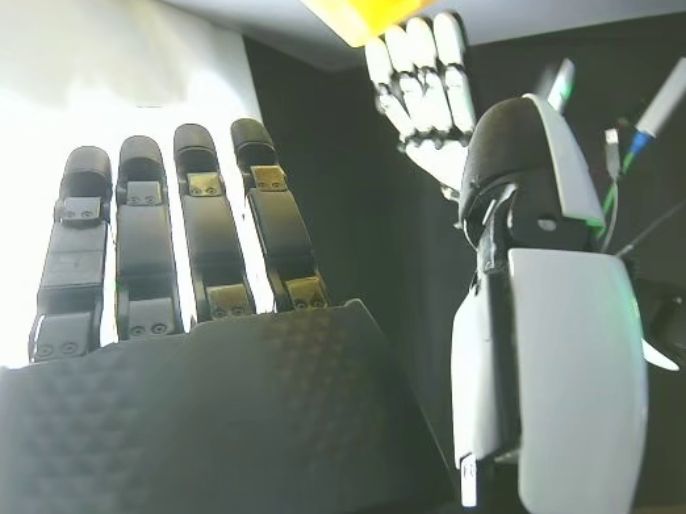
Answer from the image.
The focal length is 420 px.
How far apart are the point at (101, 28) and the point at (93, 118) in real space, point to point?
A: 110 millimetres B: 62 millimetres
A: 110 millimetres
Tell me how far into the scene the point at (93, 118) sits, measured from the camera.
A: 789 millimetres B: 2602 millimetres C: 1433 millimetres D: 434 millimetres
D: 434 millimetres
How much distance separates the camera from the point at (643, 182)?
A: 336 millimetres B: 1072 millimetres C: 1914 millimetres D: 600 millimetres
D: 600 millimetres
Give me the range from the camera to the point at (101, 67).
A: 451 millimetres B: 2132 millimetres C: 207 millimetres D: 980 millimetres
A: 451 millimetres
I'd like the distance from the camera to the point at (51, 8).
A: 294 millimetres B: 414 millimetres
B: 414 millimetres
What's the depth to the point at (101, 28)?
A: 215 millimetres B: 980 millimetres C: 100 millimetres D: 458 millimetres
D: 458 millimetres
